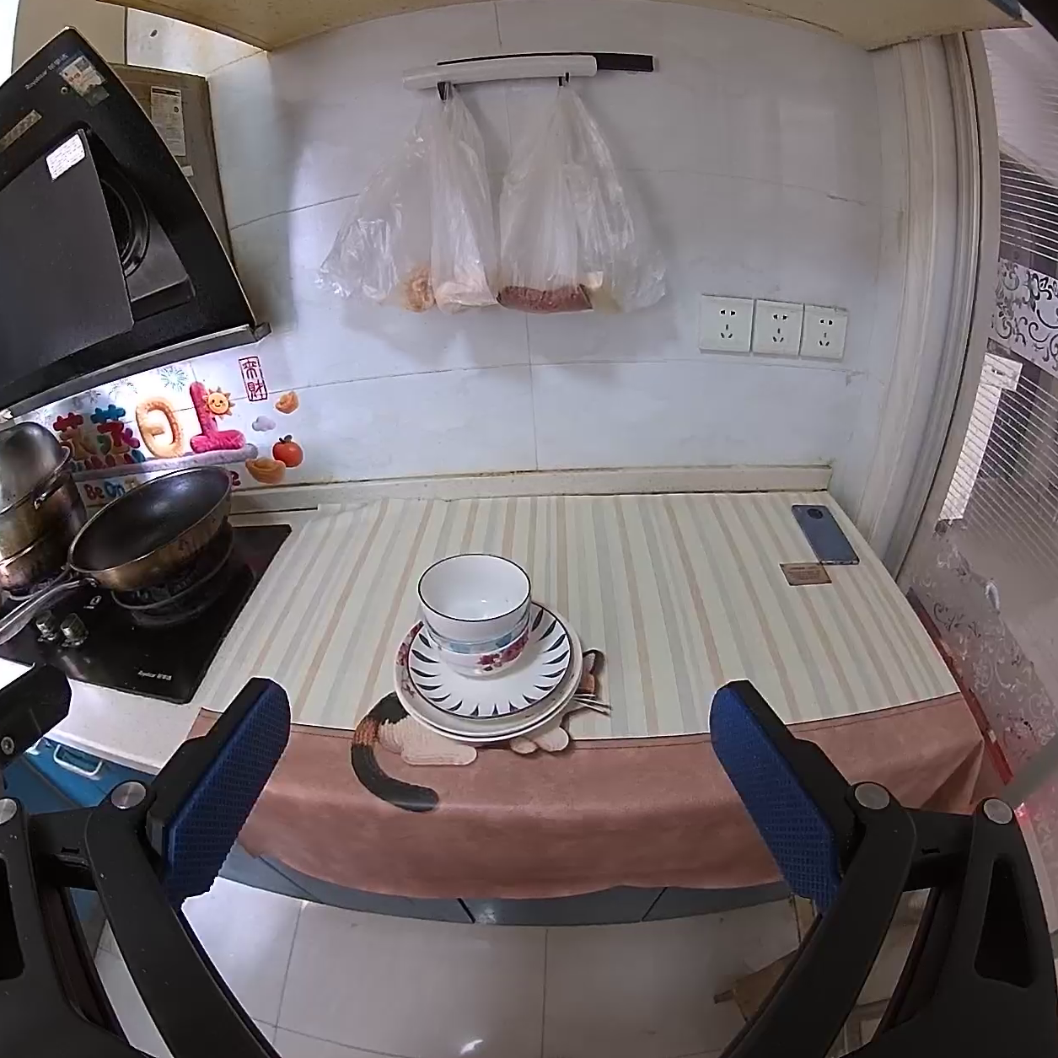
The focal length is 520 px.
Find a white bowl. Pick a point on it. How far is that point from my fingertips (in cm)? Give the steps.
Where the fingertips would meet: at (503, 678), depth ≈ 12.9 cm
White bowl: at (475, 596), depth ≈ 54.9 cm
Forward = object depth − fingertip depth = 54.9 − 12.9 = 42.0 cm
Right of the fingertips ≈ -2.5 cm
Down from the fingertips ≈ 2.8 cm
Total distance = √(forward² + right² + down²) = √(42.0² + (-2.5)² + 2.8²) = 42.2 cm
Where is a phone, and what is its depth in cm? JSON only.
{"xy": [827, 539], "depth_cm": 73.7}
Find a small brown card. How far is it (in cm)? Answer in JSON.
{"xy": [798, 573], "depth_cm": 68.5}
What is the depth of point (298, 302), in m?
0.73
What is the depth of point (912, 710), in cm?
45.6
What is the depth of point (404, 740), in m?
0.53
